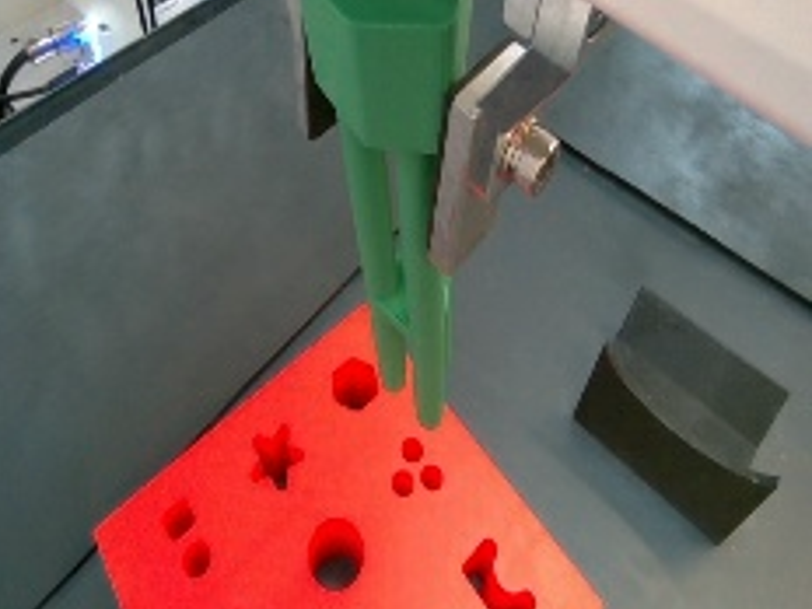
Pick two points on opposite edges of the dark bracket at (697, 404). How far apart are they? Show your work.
True size ≈ 11.0 cm
Edge pixels: (644, 477), (733, 355)
Apparent size = √((733 - 644)² + (477 - 355)²) = 151 px
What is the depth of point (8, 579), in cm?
36.5
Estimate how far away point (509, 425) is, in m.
0.447
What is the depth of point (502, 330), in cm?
49.5
